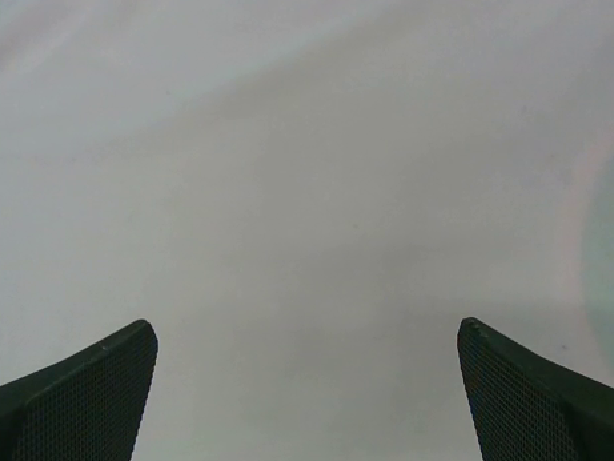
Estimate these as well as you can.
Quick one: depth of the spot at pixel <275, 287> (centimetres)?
29.9 cm
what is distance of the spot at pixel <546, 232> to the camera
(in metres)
0.250 m
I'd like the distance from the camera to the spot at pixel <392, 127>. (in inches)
11.0 in
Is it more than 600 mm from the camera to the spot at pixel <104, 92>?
no
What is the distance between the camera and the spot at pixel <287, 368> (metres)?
0.294 m
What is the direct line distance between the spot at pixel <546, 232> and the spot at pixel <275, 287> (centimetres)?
14.7 cm
